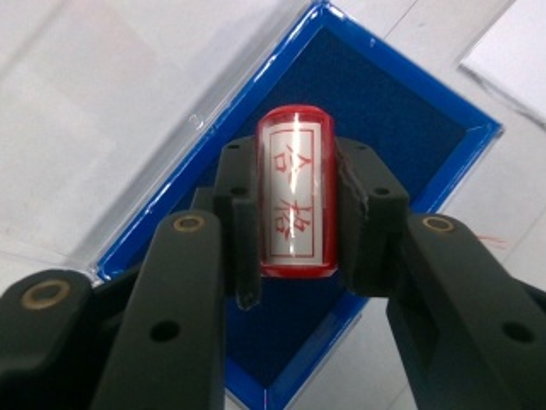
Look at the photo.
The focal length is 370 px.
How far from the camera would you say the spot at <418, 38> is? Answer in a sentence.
From the viewpoint of this photo, the spot at <418, 38> is 152 mm away.

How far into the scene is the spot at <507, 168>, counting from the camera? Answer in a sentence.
The range from the camera to the spot at <507, 168> is 145 mm.

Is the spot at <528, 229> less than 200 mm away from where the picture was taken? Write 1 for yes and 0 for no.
1

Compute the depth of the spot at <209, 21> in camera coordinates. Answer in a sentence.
The distance from the camera to the spot at <209, 21> is 155 mm.

